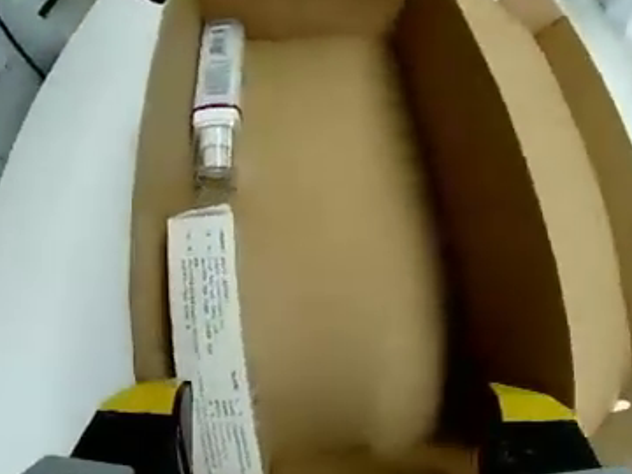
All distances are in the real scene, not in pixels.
the point at (567, 218) → the point at (78, 243) length - 273 millimetres
Euclidean the point at (243, 92)–the point at (471, 50) - 148 millimetres
d(the point at (509, 188), the point at (118, 86)) - 262 millimetres
estimated depth of the point at (243, 92) - 233 millimetres
lens-to-point at (330, 423) distance - 181 millimetres
